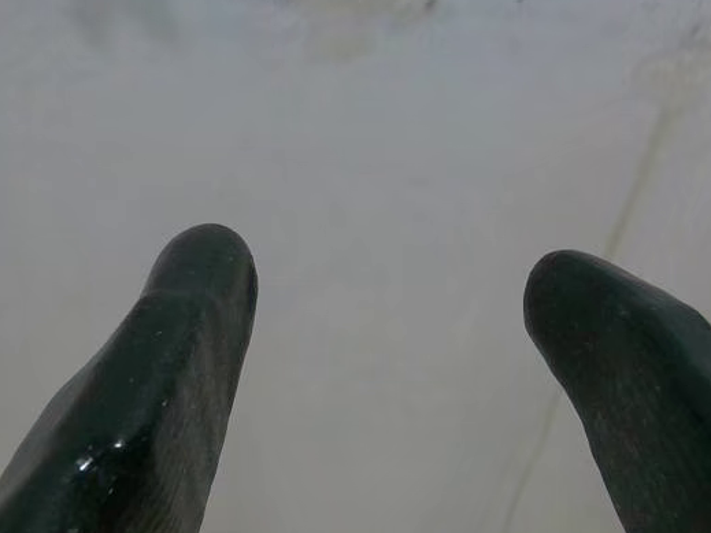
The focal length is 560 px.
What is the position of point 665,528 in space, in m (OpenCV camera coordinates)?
(0.038, 0.032, 0.068)

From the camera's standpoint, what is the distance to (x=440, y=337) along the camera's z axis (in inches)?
18.15

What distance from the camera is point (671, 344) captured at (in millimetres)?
70

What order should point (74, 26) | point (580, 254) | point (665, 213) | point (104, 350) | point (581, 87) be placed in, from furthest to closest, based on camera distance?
point (665, 213), point (581, 87), point (74, 26), point (580, 254), point (104, 350)

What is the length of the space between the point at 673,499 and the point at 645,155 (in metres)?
0.38

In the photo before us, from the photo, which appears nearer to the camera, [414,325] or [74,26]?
[74,26]

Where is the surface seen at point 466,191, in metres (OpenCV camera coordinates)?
(0.077, -0.052, 0.385)

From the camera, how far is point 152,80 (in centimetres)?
31.3

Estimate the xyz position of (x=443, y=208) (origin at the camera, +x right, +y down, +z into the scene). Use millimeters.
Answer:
(62, -41, 391)

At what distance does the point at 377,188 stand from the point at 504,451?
12.89 inches

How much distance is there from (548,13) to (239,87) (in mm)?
187

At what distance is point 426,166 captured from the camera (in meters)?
0.37

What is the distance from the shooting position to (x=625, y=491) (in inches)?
3.02

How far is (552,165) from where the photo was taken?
0.38 meters

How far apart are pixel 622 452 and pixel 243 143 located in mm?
304

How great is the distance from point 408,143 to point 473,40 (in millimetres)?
73

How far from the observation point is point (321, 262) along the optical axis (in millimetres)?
405

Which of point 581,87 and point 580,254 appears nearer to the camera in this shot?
point 580,254

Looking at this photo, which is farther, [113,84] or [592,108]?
[592,108]

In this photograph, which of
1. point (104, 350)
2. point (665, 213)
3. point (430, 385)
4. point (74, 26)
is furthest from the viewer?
point (430, 385)

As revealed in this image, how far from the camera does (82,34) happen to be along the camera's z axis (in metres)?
0.29

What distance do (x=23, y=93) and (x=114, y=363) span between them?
30.9 centimetres

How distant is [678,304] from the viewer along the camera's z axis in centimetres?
7.7
